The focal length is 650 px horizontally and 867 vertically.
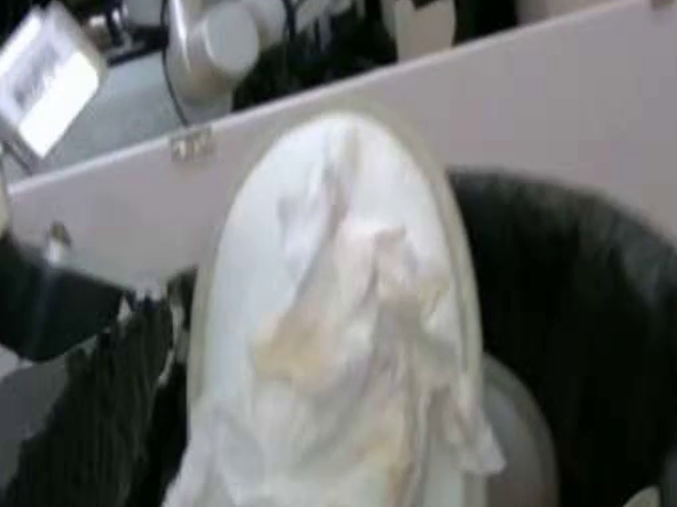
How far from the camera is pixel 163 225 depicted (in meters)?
0.711

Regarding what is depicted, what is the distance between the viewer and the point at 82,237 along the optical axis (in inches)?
26.64

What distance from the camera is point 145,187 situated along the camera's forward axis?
2.285 ft

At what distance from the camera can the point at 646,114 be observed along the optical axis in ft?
3.158

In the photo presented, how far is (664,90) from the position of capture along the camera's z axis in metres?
0.966

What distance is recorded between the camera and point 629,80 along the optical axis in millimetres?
935

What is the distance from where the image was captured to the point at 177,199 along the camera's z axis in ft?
2.334

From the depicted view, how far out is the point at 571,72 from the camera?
34.97 inches

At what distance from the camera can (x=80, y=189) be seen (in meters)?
0.672
